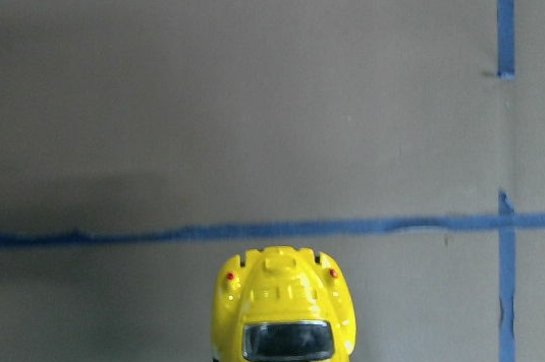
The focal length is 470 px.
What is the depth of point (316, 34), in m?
0.27
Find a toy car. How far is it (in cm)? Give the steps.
Pixel: (288, 282)
Edges: (211, 330), (356, 330)
Size in the image = 356 − 211 = 145 px
Real size ≈ 4.8 cm
Depth = focal length × real size ÷ size in the image = 470 × 4.8 ÷ 145 = 15.6 cm
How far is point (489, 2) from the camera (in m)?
0.27
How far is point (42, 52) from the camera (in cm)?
25.7
